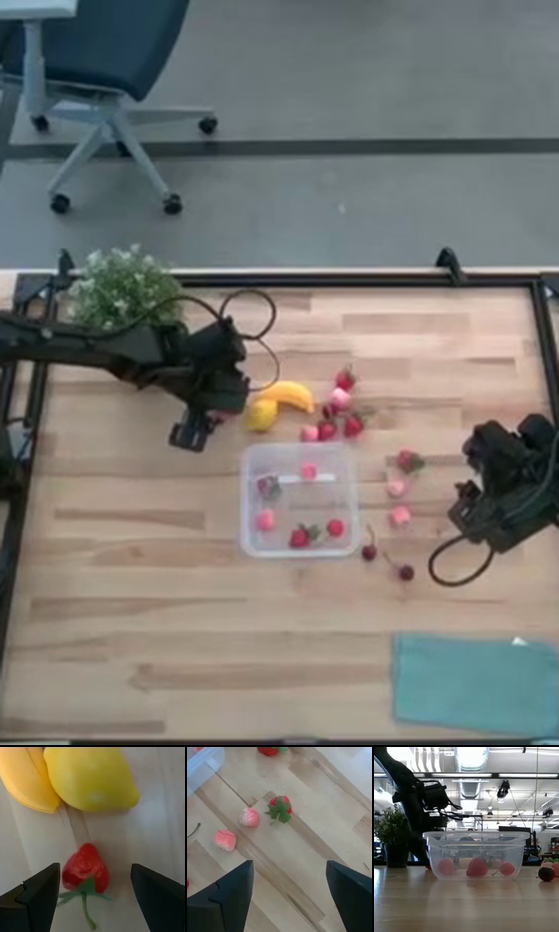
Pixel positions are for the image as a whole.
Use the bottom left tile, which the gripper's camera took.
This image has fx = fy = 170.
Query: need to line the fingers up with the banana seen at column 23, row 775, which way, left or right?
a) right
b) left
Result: b) left
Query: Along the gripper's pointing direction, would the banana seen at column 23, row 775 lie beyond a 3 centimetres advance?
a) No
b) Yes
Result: a) No
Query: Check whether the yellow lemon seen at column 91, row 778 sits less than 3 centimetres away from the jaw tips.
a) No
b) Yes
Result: a) No
